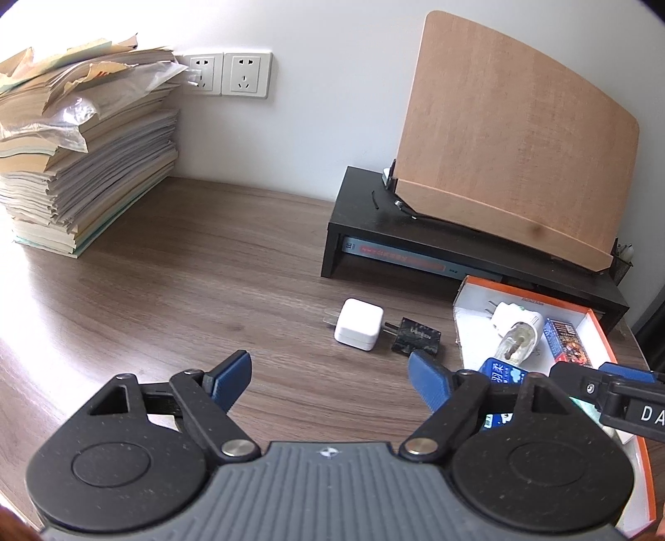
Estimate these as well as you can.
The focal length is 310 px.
| camera range to the spot at (139, 288) | 31 cm |
| the spot at (178, 382) observed depth | 9 cm |
| nearer item, the spot at (318, 269) vs the spot at (478, 466) | The spot at (478, 466) |
| 3D distance between the spot at (178, 382) and the spot at (163, 290) | 27 cm |
| the spot at (557, 93) depth estimate | 27 cm |
| dist the spot at (507, 266) to the spot at (318, 269) | 23 cm |
| depth reading for the spot at (507, 266) | 32 cm |
| spatial distance the spot at (478, 466) to the spot at (557, 93) | 46 cm |
